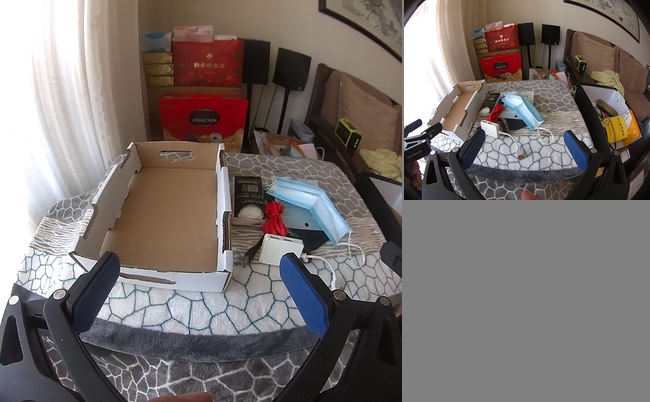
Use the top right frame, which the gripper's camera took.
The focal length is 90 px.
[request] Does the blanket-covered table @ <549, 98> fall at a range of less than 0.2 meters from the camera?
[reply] No.
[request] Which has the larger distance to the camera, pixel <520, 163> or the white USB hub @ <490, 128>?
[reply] The white USB hub @ <490, 128>.
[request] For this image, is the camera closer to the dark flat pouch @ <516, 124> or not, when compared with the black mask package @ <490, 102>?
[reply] Yes.
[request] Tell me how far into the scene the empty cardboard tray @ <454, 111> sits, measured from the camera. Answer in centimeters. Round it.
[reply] About 32 centimeters.
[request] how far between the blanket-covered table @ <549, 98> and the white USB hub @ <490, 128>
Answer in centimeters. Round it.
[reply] About 24 centimeters.
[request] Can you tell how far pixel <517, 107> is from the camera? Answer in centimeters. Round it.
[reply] About 28 centimeters.
